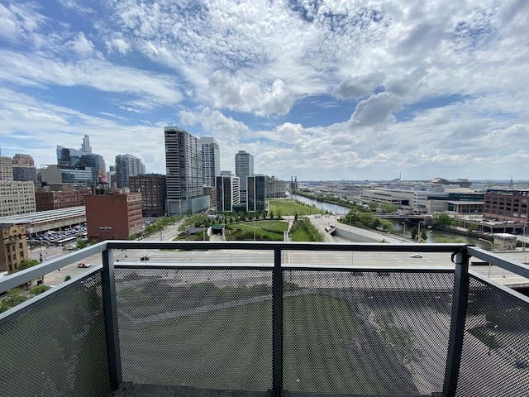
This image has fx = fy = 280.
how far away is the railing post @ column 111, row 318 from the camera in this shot 2.1 m.
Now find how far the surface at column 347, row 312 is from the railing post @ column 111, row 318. 1.7 m.
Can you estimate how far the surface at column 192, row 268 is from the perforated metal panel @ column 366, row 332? 1.4 m.
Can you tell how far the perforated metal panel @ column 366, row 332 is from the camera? 2.0 m.
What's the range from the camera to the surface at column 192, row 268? 2.1 m.
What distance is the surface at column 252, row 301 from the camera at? 2.0 m.
